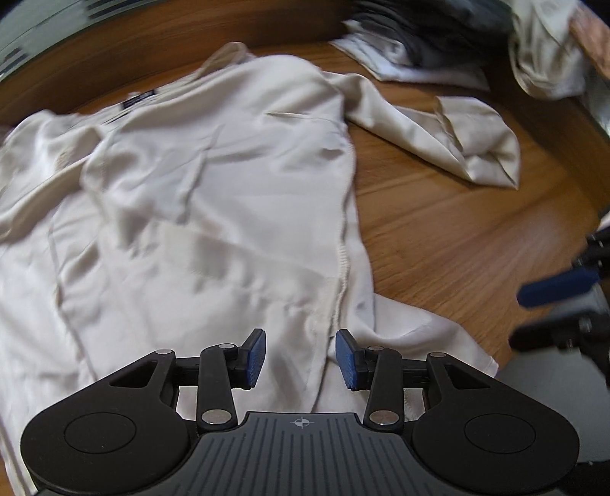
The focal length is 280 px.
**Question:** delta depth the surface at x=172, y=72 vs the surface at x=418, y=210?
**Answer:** Around 96 millimeters, I think.

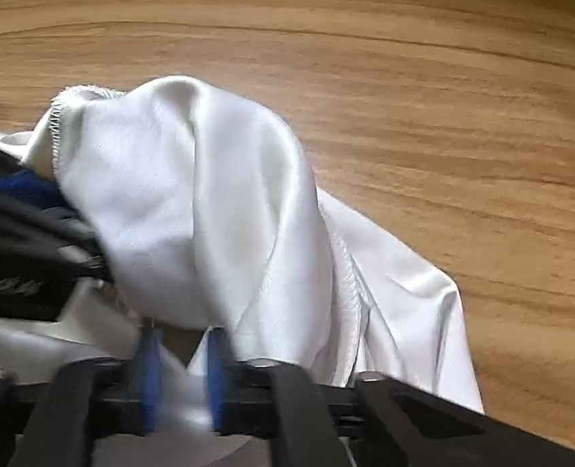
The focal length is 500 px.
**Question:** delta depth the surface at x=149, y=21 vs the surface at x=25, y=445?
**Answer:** Around 272 millimeters, I think.

